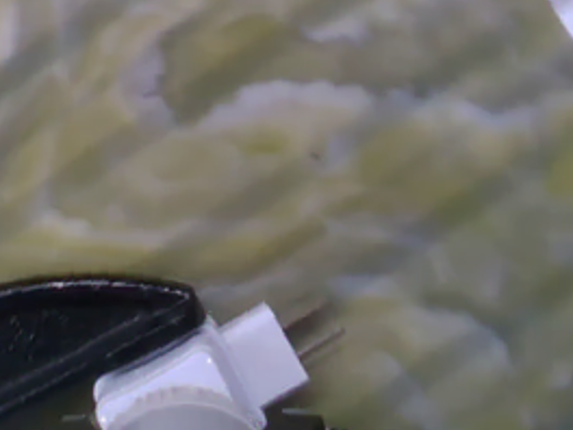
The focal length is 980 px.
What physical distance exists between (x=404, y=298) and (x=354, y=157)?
1.99 inches

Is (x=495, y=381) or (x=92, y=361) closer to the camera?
(x=92, y=361)

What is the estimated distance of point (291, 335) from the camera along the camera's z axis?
13.15 inches

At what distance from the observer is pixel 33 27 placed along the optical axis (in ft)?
1.03

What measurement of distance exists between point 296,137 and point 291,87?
0.02m

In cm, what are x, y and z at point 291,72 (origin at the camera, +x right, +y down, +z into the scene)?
(0.2, -4.7, 32.5)

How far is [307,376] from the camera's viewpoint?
0.32m

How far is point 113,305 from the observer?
308 mm

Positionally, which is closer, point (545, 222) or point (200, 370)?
point (200, 370)

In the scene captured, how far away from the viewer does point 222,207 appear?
32.7 centimetres

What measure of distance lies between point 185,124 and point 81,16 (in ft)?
0.16

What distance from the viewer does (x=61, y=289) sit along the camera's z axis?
0.31 meters

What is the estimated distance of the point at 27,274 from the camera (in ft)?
1.06

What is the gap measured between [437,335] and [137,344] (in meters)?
0.10

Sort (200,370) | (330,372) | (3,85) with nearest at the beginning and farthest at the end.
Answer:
(200,370) → (3,85) → (330,372)

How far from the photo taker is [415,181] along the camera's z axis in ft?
1.09

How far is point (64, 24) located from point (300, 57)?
0.260ft

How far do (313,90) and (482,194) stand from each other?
6.7 centimetres

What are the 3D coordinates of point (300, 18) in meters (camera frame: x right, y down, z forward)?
(0.005, -0.065, 0.323)

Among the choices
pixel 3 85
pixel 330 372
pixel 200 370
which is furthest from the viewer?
pixel 330 372

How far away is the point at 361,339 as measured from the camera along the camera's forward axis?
336 mm

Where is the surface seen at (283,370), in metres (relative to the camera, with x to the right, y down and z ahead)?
(-0.001, 0.049, 0.317)

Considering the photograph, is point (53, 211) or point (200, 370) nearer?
point (200, 370)
